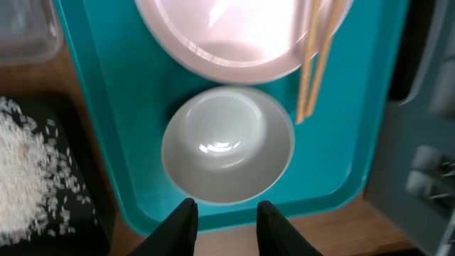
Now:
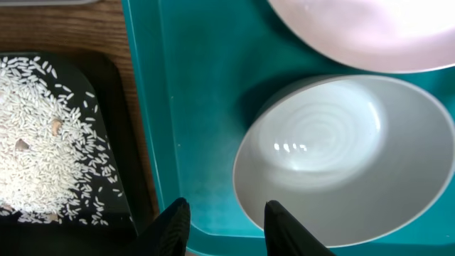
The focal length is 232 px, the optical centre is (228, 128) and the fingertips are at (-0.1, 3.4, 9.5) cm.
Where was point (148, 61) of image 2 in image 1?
[95, 93]
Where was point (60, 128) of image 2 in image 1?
[26, 154]
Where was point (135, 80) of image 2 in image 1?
[86, 106]
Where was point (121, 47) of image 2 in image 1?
[73, 85]
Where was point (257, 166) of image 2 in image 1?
[188, 159]
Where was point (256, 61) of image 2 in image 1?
[169, 85]
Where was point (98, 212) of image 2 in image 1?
[65, 223]
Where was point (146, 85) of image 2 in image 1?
[95, 110]
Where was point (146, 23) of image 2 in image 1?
[90, 69]
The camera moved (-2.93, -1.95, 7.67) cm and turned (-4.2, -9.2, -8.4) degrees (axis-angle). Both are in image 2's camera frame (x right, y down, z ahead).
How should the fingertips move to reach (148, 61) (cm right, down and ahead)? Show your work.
Same point in image 1: (95, 93)
Lens distortion: small
With the camera's turn undone = (95, 93) rotated by (4.2, 9.2, 8.4) degrees = (146, 63)
Disparity in x = 146 - 148 = -2 px, too small to triangulate
Depth ≈ 14.5 cm
Right of the camera = (x - centre x) × depth / focal length = (148 - 228) × 14.5 / 232 = -5.0 cm
Down from the camera = (y - centre y) × depth / focal length = (61 - 128) × 14.5 / 232 = -4.2 cm
From the fingertips = (right, down, depth) - fingertips = (-5.0, -4.2, 14.5) - (-0.1, 3.4, 9.5) = (-4.9, -7.6, 5.0) cm
Would closing now pinch that exact spot? no
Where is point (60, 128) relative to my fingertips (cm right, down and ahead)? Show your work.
Same point in image 1: (26, 154)
Lens distortion: small
With the camera's turn undone = (26, 154) rotated by (4.2, 9.2, 8.4) degrees = (84, 111)
Disparity in x = 84 - 60 = 24 px
Pixels from centre = 84 - 228 = -144 px
Depth = (focal length × move right - pixels from centre × move ahead) / disparity = (232 × (-2.93) - (-144) × 7.67) / 24 = (-679.76 - (-1104.48)) / 24 = 424.72 / 24 = 17.7 cm
Right of the camera = (x - centre x) × depth / focal length = (60 - 228) × 17.7 / 232 = -12.8 cm
Down from the camera = (y - centre y) × depth / focal length = (128 - 128) × 17.7 / 232 = 0.0 cm
From the fingertips = (right, down, depth) - fingertips = (-12.8, 0.0, 17.7) - (-0.1, 3.4, 9.5) = (-12.7, -3.4, 8.2) cm
Would closing now pinch that exact spot? no
